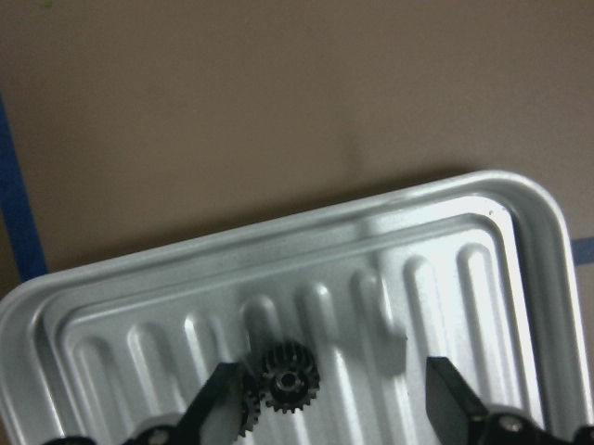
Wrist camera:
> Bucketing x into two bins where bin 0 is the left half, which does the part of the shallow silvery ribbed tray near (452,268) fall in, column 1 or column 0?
Column 1
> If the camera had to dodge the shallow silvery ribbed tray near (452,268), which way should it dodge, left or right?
Left
